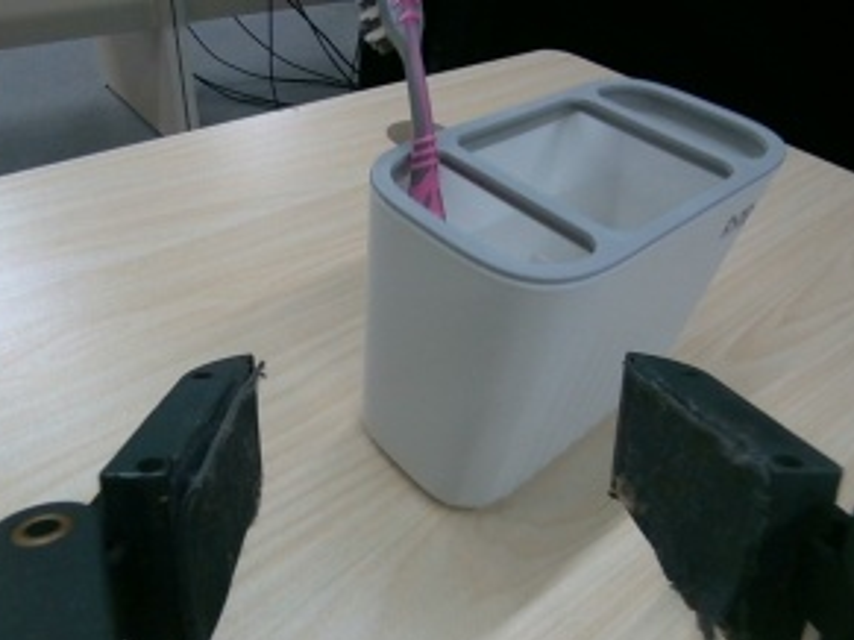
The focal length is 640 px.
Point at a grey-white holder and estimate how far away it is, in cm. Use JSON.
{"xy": [547, 309], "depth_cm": 16.3}
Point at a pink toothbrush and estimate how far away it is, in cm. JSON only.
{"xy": [424, 124], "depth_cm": 18.7}
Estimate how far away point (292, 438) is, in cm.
25.4
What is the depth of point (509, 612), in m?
0.211
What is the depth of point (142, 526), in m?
0.069
